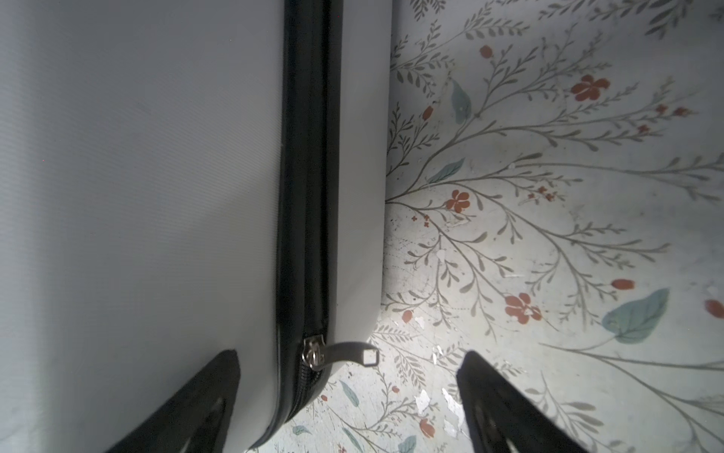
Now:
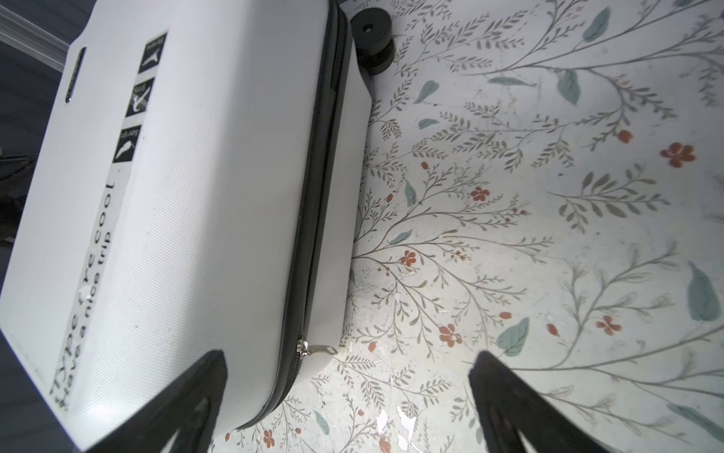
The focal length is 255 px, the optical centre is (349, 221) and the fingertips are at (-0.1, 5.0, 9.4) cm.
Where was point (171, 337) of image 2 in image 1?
[24, 424]
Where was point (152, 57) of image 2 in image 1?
out of view
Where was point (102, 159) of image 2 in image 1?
out of view
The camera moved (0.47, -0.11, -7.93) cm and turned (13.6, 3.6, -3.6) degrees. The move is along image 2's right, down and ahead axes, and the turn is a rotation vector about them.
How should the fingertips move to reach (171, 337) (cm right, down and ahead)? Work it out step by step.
Match in image 1: (24, 424)
Lens distortion: small
With the camera's turn undone = (24, 424) rotated by (-13.6, -3.6, 3.6) degrees = (-146, 549)
Disparity in x = -146 - 171 = -317 px
Pixels from centre = -146 - 349 = -495 px
Depth = (focal length * move right - pixels from centre * move ahead) / disparity = (255 * 0.47 - (-495) * (-7.93)) / (-317) = (119.85 - 3925.35) / (-317) = -3805.5 / (-317) = 12.0 cm
Right of the camera ~ -8.4 cm
Down from the camera ~ 5.2 cm
Offset = (right, down, depth) - fingertips = (-8.4, 5.2, 12.0) - (-0.1, 5.0, 9.4) = (-8.3, 0.2, 2.6) cm
Between the fingers? no
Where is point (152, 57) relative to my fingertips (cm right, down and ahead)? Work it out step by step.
Match in image 1: out of view, so can't triangulate
Depth by eye ~ 15.6 cm
Right of the camera ~ -12.1 cm
Down from the camera ~ -9.4 cm
Offset = (right, down, depth) - fingertips = (-12.1, -9.4, 15.6) - (-0.1, 5.0, 9.4) = (-12.0, -14.4, 6.2) cm
Between the fingers? no
